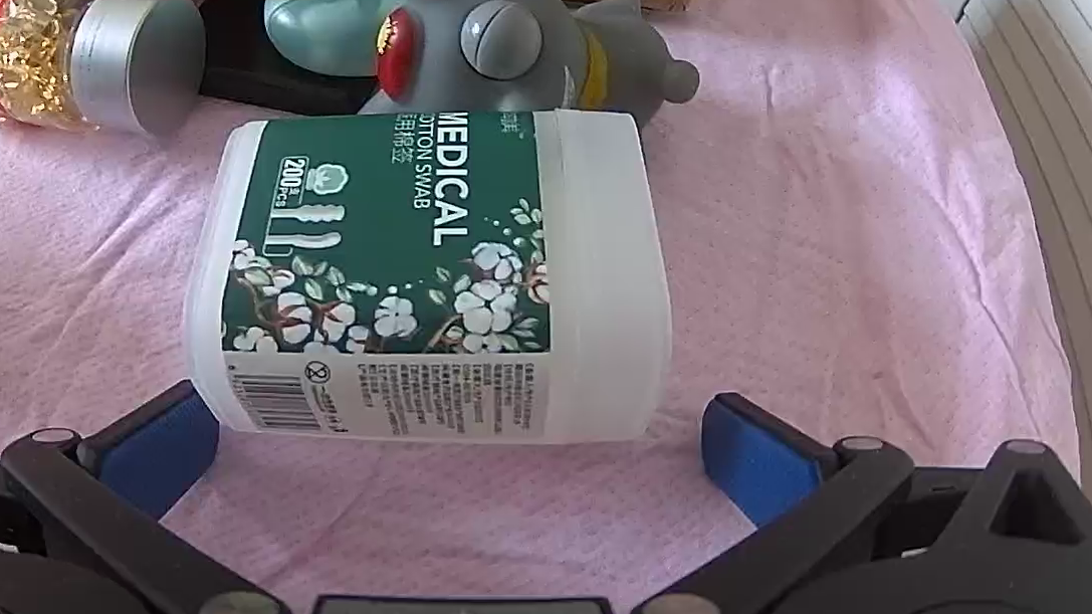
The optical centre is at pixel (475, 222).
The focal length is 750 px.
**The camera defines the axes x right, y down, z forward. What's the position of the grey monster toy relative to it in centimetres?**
(0.6, -4.0, 15.8)

